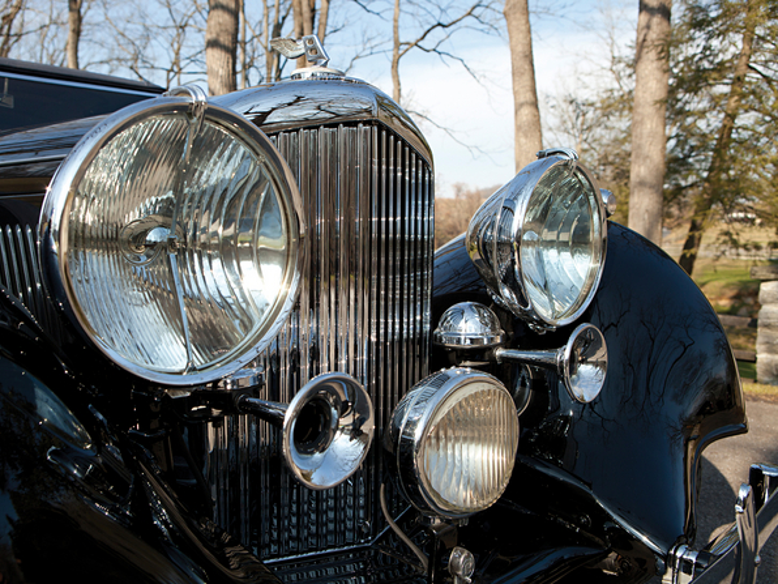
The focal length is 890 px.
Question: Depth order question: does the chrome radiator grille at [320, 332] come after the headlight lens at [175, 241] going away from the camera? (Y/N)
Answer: Y

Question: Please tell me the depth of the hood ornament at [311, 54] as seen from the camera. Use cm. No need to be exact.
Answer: It's about 131 cm away.

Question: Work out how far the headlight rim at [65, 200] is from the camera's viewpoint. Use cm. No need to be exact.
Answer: Estimated at 88 cm.

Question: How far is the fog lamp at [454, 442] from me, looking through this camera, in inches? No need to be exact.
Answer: Roughly 42 in from the viewpoint.

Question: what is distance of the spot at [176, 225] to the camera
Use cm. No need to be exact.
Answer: It's about 102 cm away.

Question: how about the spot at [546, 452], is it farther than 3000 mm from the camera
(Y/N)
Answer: N

